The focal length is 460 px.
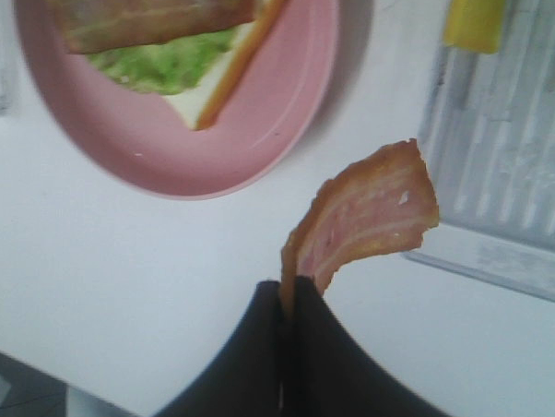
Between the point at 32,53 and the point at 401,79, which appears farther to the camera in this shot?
the point at 32,53

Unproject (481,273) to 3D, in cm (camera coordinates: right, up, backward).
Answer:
(11.3, -3.6, -25.9)

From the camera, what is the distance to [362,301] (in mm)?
289

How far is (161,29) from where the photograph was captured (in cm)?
25.2

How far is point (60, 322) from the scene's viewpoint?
392 mm

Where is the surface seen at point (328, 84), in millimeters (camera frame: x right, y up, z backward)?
(29, 70, -259)

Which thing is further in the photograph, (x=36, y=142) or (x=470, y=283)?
(x=36, y=142)

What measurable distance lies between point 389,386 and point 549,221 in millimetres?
209

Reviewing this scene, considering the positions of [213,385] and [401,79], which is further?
[401,79]

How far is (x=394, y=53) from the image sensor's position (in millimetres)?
244

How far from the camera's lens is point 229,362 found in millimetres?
81

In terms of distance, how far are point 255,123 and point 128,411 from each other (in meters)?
0.27

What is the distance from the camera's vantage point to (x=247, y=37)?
0.24 meters

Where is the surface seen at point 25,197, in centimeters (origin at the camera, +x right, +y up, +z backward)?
(-19.9, 0.9, -36.7)

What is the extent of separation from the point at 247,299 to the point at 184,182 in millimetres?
92

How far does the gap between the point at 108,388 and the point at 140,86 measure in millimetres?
262

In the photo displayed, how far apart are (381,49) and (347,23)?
23 millimetres

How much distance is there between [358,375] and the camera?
0.08 m

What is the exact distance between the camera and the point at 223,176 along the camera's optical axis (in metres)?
0.28

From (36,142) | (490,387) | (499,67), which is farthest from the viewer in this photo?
(36,142)

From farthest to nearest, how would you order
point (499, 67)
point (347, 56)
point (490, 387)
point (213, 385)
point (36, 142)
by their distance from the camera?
point (36, 142) > point (490, 387) > point (347, 56) > point (499, 67) > point (213, 385)

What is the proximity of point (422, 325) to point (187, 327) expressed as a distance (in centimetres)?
16.7

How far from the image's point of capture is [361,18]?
0.24 meters
